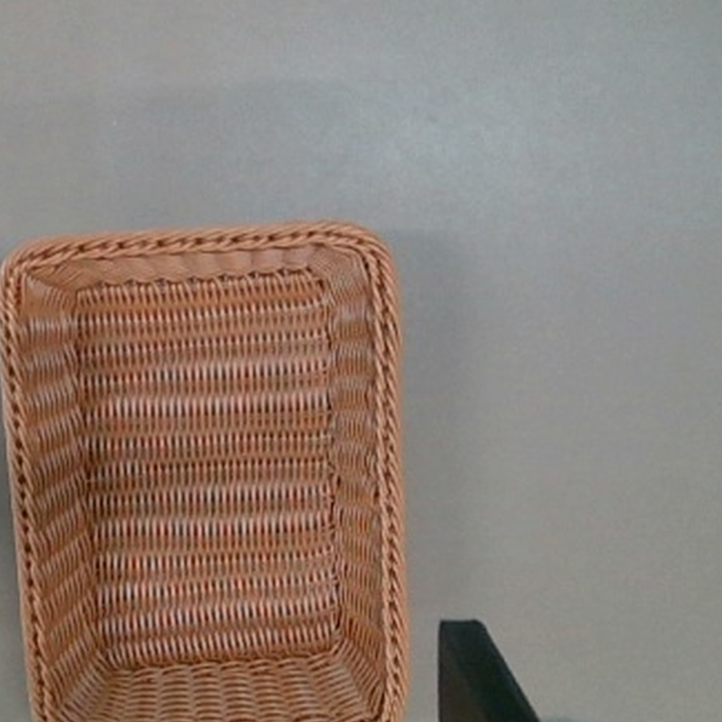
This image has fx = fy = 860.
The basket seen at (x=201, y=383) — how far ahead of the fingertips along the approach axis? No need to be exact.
approximately 42 centimeters
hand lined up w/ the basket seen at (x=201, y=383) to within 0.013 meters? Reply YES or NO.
NO
